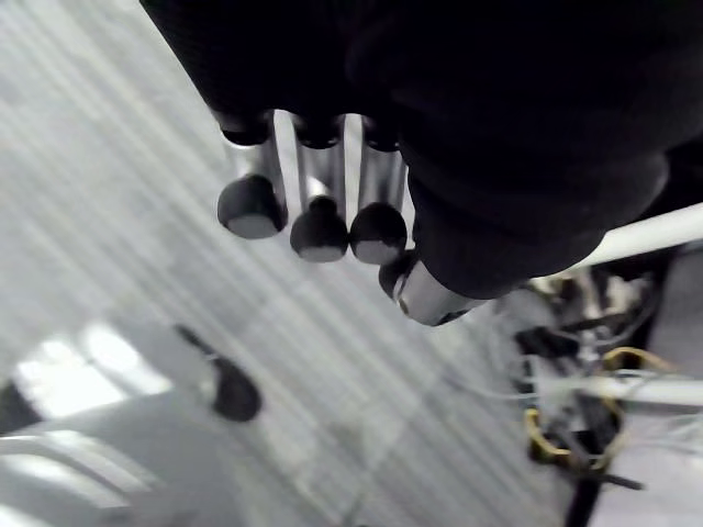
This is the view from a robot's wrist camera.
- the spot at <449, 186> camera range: 6.8 cm
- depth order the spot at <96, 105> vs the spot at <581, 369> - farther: The spot at <581, 369>
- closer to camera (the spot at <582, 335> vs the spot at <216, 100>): The spot at <216, 100>
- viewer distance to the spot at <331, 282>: 67.7 cm
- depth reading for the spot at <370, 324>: 69.5 cm
